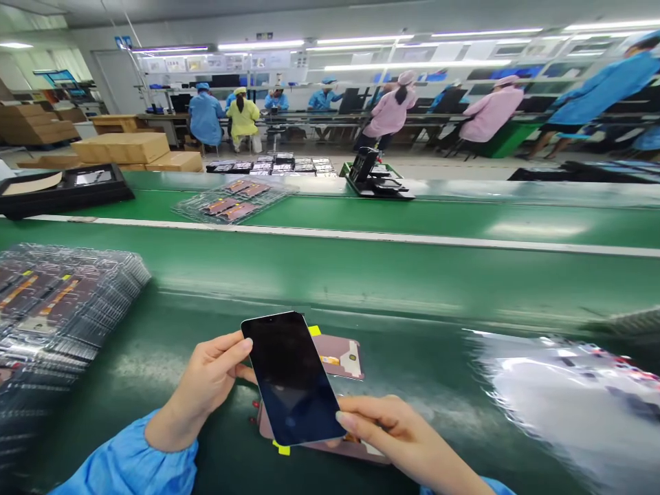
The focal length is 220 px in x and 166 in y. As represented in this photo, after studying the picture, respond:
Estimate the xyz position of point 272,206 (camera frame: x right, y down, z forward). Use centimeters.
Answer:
(-20.6, -20.1, 78.7)

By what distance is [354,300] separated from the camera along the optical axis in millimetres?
510

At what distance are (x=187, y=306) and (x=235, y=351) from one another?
0.753 feet

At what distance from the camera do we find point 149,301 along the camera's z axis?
34.8 cm

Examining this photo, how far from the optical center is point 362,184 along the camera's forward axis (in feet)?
3.950

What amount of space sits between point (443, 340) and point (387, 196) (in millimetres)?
716

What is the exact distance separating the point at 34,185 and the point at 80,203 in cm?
19.5

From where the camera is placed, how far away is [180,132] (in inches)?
128.73

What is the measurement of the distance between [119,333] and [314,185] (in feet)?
3.242

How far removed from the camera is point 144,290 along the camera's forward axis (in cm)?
36.6

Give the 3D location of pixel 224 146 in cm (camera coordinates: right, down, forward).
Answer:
(-199.1, -269.8, 390.9)

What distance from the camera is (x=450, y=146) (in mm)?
4790

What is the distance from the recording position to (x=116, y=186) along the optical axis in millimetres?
591

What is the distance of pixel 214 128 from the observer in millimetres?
2954

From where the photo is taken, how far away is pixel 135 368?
0.257m

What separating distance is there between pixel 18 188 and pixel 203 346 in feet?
3.514

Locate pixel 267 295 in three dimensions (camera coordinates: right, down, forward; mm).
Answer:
(-132, 139, 458)
